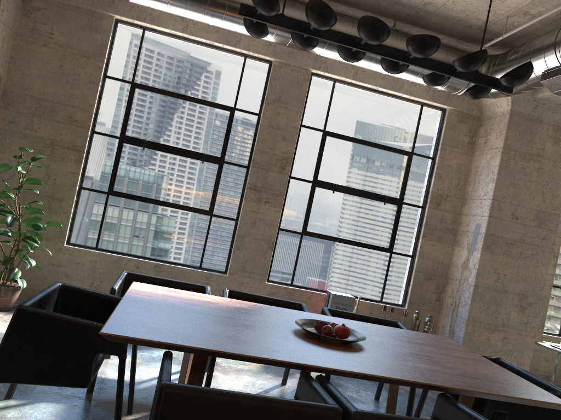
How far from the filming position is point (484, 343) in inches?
218

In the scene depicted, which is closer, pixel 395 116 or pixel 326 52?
pixel 326 52

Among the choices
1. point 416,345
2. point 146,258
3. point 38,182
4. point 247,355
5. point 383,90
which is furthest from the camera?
point 383,90

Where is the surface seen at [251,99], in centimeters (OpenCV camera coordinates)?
(-33, -128, 562)

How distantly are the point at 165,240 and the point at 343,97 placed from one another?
8.79 ft

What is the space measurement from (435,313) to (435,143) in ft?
6.95

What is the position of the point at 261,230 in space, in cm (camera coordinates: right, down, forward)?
(-22, 24, 560)

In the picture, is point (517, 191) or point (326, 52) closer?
point (326, 52)

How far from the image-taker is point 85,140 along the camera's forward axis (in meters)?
5.23

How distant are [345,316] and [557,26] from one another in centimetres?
352

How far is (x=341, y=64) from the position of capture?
5670mm

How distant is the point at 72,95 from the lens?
5192 mm

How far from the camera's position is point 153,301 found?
9.42ft

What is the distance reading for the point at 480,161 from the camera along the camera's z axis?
5.88 metres

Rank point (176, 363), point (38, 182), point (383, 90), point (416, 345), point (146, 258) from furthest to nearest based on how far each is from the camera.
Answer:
point (383, 90) → point (146, 258) → point (38, 182) → point (176, 363) → point (416, 345)

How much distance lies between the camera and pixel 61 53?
5162 mm

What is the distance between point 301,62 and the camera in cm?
558

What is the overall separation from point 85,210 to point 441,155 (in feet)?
13.9

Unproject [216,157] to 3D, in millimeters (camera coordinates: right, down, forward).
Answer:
(-736, -604, 5552)

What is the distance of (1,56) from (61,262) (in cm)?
219

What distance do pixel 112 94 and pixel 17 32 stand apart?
111 centimetres

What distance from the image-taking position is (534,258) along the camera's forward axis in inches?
221
